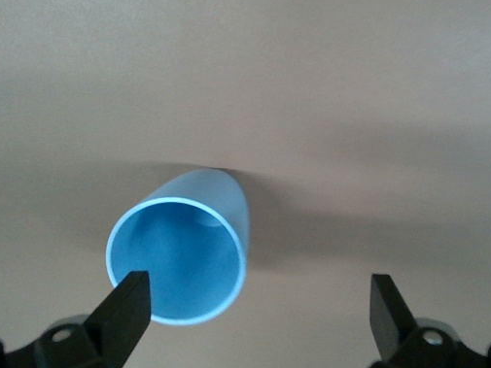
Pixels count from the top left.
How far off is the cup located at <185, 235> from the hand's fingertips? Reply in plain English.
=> 153 mm away.
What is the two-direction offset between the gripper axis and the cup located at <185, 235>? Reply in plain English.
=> Move 70 mm to the left and 28 mm down.
